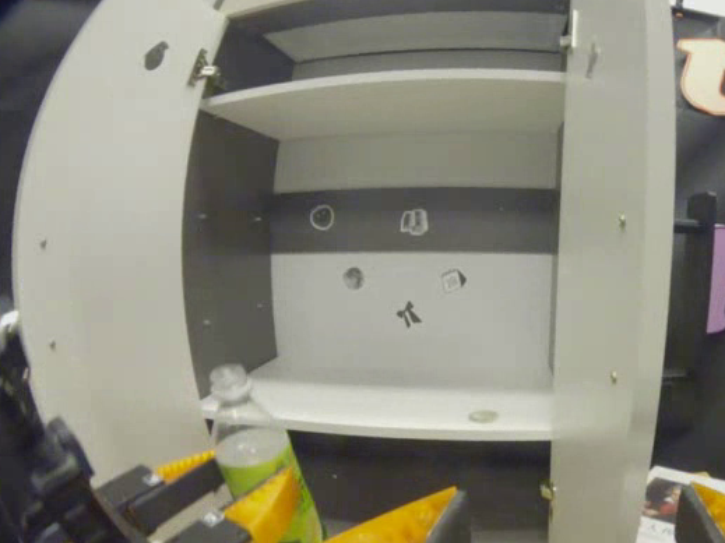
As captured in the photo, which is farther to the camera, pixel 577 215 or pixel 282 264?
pixel 282 264

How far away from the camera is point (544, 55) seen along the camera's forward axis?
0.616 m

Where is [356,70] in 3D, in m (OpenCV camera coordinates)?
(-0.047, -0.388, 0.717)

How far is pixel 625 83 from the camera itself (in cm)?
21.1

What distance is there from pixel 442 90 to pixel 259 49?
13.47 inches

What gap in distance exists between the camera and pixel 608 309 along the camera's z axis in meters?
0.238

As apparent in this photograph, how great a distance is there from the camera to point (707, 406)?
0.819 metres

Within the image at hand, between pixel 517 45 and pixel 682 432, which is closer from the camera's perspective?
pixel 517 45

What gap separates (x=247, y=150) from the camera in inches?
26.30

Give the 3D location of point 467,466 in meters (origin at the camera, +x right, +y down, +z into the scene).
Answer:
(0.161, 0.388, 0.705)

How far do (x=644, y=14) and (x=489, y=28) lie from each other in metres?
0.474

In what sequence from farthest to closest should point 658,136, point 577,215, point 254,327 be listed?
point 254,327 > point 577,215 > point 658,136

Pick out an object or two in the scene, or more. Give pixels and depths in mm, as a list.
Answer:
- cabinet (407, 172): 667 mm

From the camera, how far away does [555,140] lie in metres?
0.591

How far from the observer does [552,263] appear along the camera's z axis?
599 mm

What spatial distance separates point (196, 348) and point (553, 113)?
1.901ft

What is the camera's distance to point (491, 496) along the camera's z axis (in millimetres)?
616

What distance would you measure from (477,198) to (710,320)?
716mm
